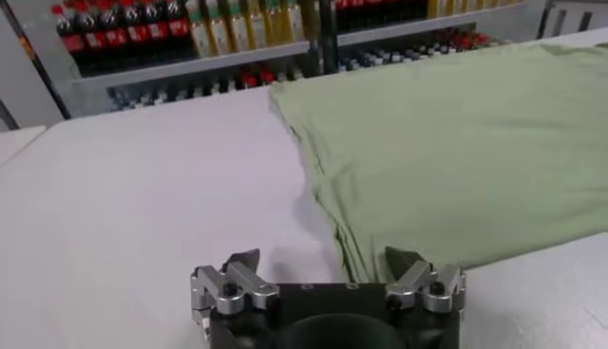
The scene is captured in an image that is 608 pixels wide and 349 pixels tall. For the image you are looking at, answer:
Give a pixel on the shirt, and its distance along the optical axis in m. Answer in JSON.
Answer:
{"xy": [456, 133], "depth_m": 0.377}

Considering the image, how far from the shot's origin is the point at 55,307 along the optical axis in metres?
0.232

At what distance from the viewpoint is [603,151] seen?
0.319 metres

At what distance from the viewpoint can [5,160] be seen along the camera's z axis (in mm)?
443

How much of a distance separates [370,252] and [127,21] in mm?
1227

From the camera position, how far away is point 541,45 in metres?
0.604

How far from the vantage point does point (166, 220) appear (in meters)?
0.302

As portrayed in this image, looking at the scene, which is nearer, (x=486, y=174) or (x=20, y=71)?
(x=486, y=174)

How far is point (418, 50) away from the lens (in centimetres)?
147.9

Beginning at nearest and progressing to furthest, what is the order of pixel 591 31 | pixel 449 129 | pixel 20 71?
pixel 449 129
pixel 591 31
pixel 20 71

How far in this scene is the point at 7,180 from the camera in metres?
0.395

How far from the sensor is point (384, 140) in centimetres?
38.0

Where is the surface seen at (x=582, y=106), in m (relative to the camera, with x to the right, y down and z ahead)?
(0.359, -0.094, 0.400)

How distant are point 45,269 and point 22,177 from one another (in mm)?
210

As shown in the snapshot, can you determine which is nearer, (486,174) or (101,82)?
(486,174)

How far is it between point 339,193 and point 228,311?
6.76 inches

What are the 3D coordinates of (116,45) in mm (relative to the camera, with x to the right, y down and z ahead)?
(-665, -477, 1100)

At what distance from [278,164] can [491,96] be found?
33.0cm
